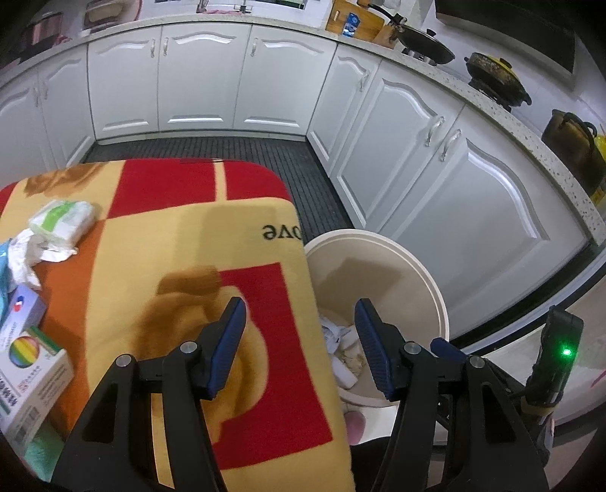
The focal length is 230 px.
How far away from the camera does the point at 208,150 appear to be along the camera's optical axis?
1.135 meters

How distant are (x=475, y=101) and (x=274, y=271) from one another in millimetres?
587

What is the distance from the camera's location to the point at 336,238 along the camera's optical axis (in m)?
0.349

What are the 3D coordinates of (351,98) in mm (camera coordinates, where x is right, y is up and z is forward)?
(232, 670, 881)

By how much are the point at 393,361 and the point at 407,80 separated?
831mm

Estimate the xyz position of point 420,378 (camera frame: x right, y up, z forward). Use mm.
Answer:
(39, -43, 60)

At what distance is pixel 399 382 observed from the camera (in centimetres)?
6.4

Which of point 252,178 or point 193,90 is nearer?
point 252,178

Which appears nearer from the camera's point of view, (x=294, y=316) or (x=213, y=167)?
(x=294, y=316)

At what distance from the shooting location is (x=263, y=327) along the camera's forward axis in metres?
0.171

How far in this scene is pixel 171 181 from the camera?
234 millimetres

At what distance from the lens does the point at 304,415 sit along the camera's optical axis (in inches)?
5.37

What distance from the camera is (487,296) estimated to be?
1.361 ft

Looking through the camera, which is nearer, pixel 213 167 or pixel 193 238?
pixel 193 238

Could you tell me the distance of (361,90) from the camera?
79.9 cm

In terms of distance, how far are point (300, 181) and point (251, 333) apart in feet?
3.496

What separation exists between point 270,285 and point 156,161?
0.227m
